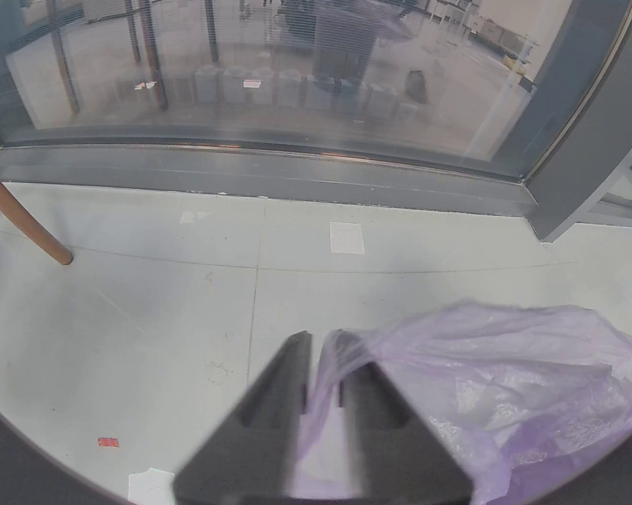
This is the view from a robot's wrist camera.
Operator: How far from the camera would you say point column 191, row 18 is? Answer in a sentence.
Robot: That's 25.6 cm.
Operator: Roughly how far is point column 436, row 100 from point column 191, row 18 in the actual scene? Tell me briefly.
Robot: Approximately 44.9 cm.
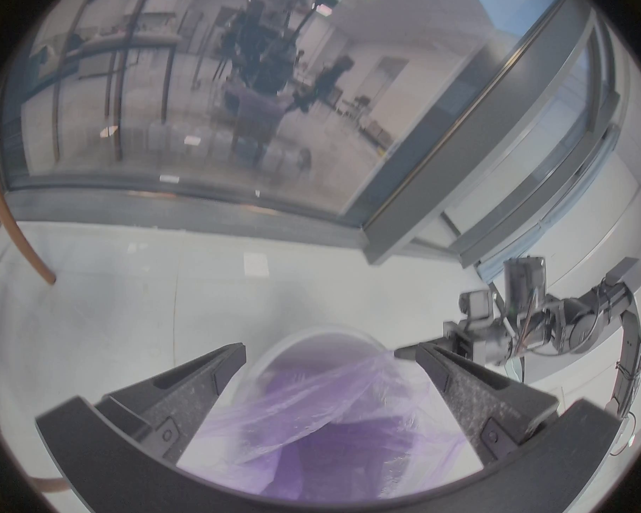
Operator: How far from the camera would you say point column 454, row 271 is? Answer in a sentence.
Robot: That's 127.6 cm.
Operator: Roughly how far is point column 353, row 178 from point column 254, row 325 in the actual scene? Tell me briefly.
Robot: Approximately 51.7 cm.
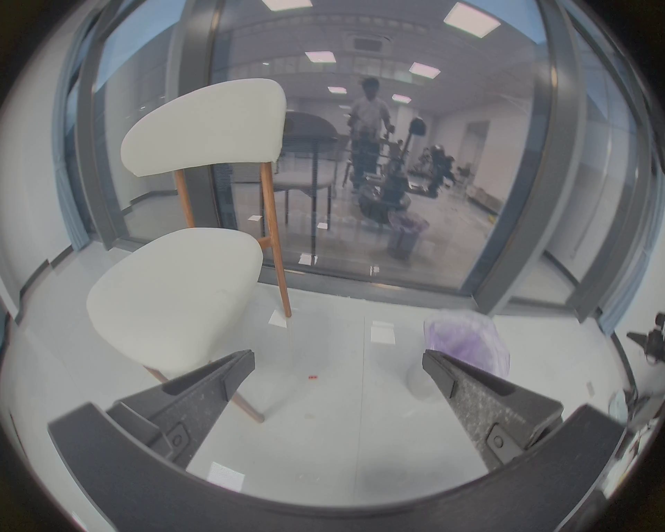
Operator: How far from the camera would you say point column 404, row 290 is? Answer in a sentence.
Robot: That's 91.3 cm.
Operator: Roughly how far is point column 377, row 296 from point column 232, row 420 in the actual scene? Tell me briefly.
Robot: Approximately 77.8 cm.
